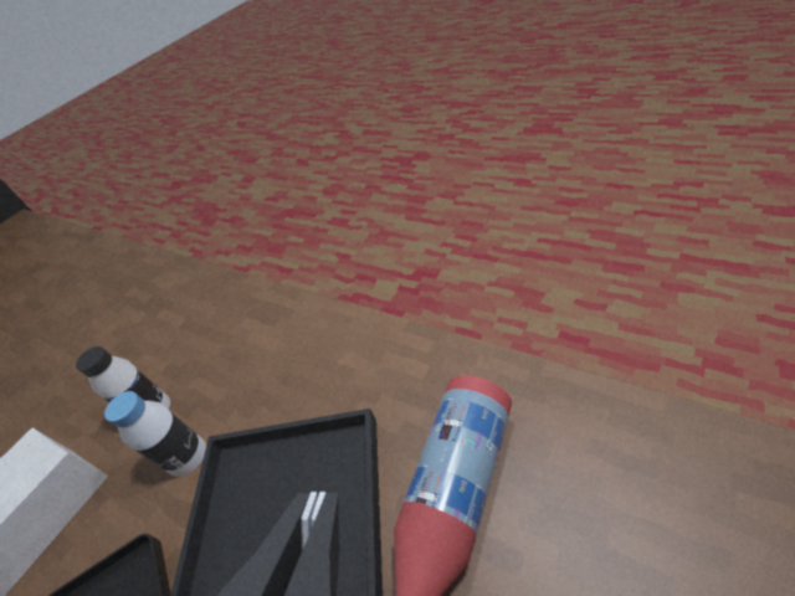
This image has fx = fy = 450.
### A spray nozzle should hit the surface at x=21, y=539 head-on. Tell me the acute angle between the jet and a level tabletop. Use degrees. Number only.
0

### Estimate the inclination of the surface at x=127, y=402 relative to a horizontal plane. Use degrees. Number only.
1

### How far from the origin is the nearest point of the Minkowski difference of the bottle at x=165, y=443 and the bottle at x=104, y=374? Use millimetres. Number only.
48

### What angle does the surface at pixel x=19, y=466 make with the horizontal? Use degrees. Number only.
0

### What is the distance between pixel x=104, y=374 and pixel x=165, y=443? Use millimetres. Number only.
106

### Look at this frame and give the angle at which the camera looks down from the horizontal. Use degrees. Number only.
45

